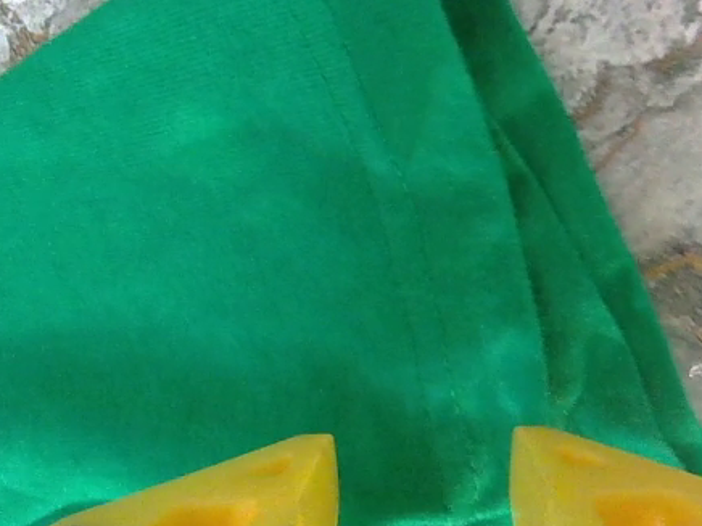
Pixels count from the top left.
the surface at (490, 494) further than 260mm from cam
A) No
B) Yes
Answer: A
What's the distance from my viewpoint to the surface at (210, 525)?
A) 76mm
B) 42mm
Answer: A
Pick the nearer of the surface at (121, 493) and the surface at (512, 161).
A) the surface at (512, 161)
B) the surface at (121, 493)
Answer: A
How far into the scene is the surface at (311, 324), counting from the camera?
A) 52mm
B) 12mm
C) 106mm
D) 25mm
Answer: C
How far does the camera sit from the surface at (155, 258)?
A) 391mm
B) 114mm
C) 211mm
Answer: B
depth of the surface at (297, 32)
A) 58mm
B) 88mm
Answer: B
